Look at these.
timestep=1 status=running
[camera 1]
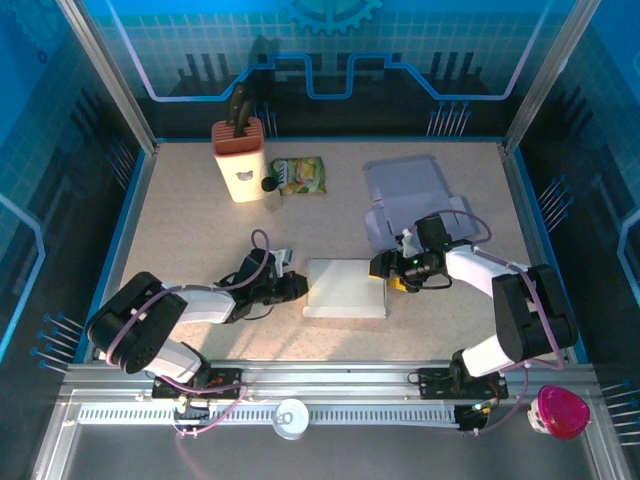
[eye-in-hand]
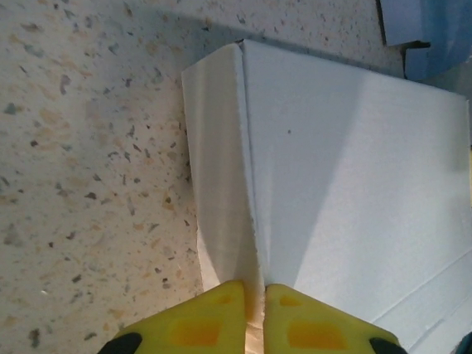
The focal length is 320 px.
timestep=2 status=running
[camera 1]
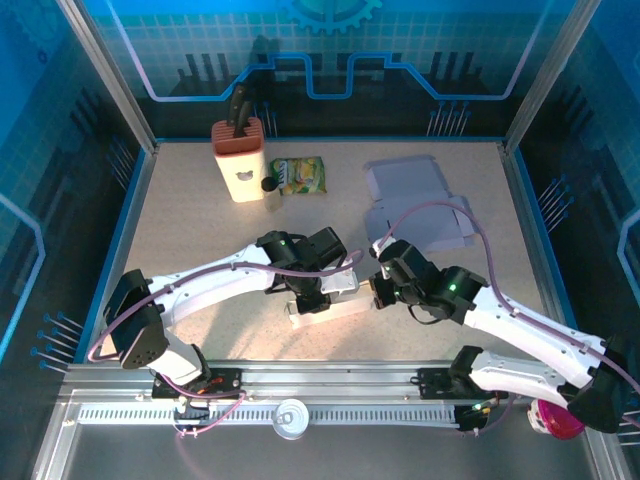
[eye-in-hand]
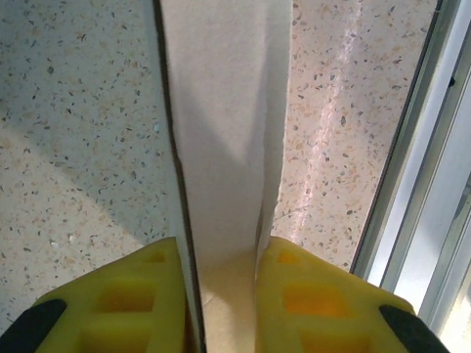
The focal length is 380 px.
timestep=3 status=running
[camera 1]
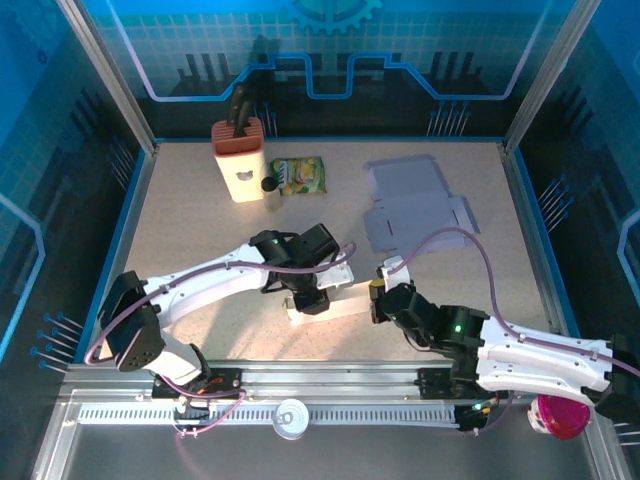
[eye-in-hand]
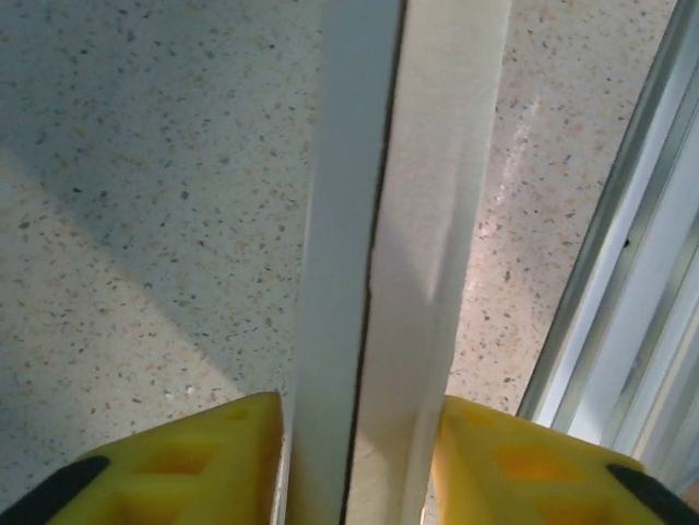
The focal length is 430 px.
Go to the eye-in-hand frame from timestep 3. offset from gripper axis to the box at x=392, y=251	Right 0.006 m / up 0.042 m.
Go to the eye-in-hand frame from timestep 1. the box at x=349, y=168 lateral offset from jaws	Right 0.035 m.
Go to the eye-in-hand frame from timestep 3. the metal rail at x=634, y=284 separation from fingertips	0.189 m.
